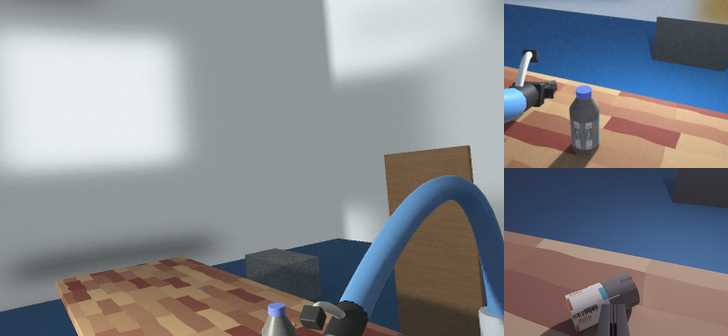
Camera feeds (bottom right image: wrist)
fingertip-to-battery lateral offset: 0.012 meters left.
gripper advance to level with the battery: 0.033 meters.
